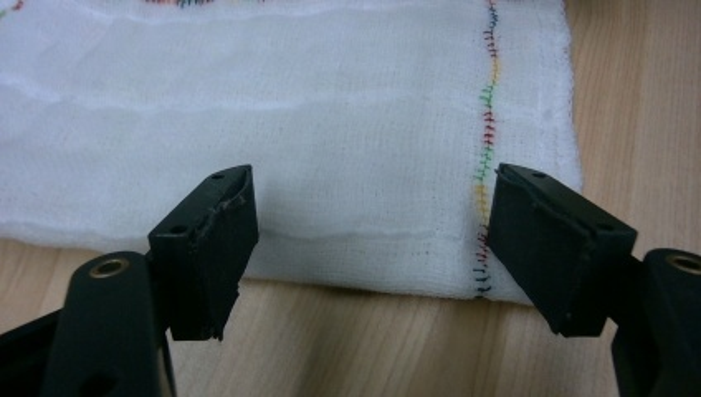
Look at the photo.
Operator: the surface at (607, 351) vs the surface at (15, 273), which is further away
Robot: the surface at (15, 273)
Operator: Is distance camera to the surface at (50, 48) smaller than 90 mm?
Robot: no
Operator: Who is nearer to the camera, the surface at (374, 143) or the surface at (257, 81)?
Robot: the surface at (374, 143)
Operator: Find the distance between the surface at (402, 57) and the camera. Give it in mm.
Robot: 125 mm
